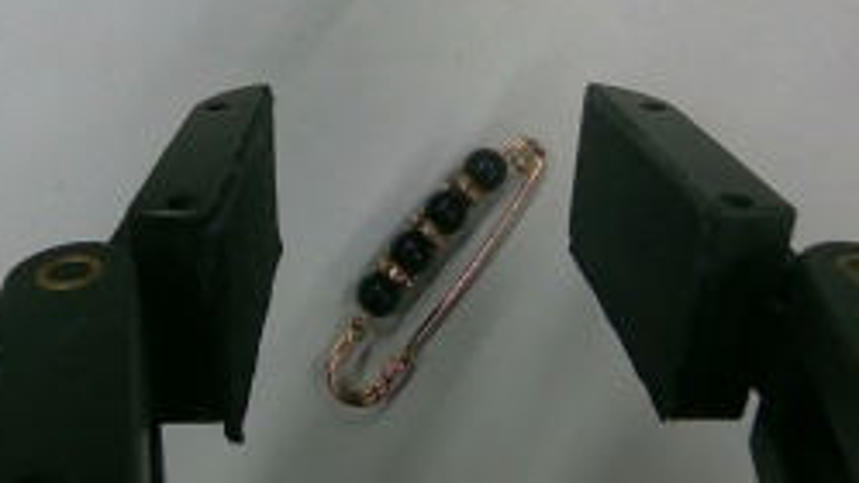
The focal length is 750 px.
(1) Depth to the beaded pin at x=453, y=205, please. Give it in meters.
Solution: It's 0.129 m away.
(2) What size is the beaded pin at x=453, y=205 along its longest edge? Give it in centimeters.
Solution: Roughly 5.5 cm at its longest.
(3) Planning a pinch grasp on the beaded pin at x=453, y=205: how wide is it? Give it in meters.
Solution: Probably around 0.016 m.
